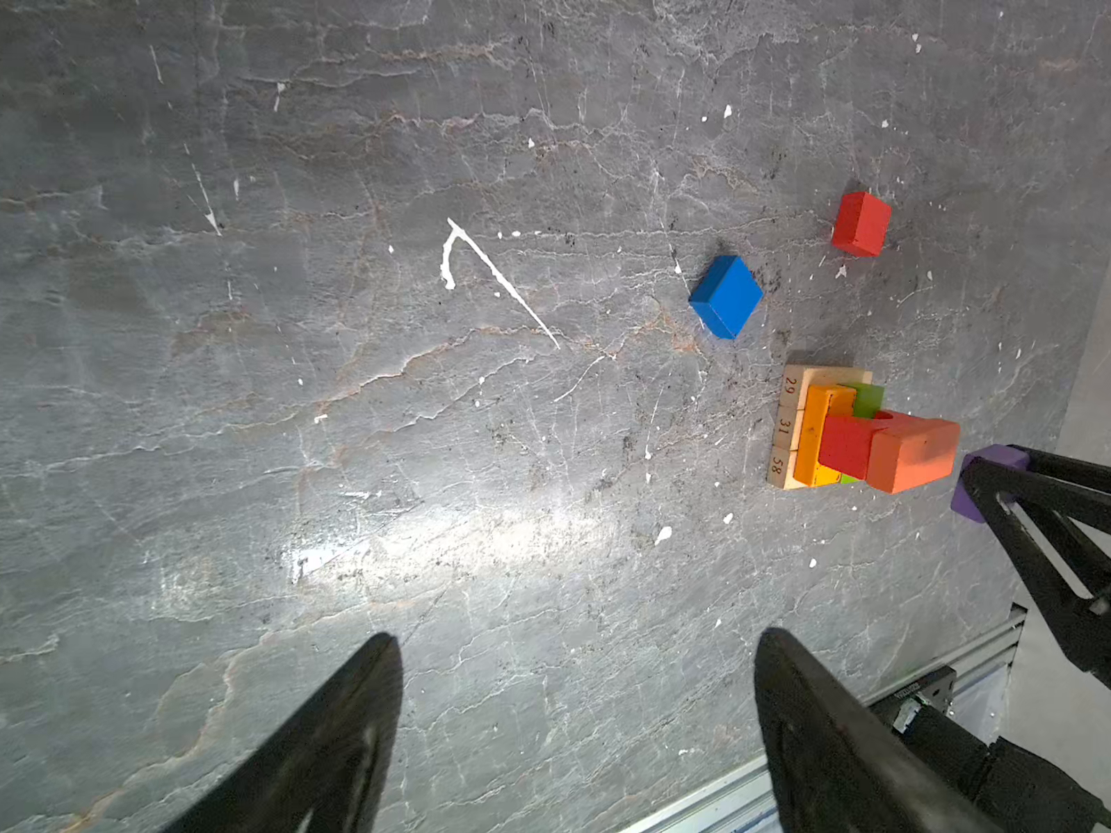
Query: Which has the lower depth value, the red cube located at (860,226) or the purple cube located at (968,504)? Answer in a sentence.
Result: Weighing the red cube located at (860,226) against the purple cube located at (968,504) for camera distance, the nearer is the purple cube.
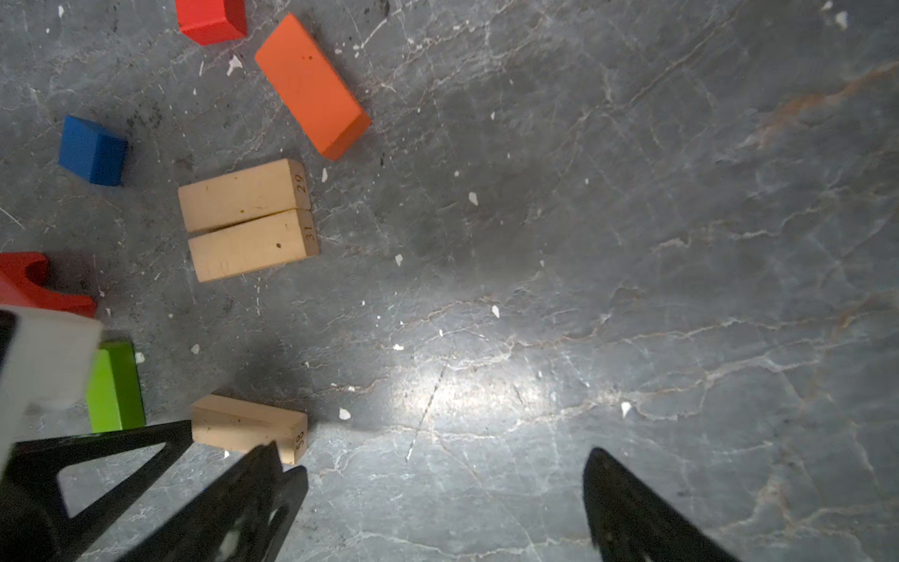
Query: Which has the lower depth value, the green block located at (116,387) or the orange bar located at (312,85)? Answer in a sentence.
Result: Weighing the green block located at (116,387) against the orange bar located at (312,85) for camera distance, the nearer is the orange bar.
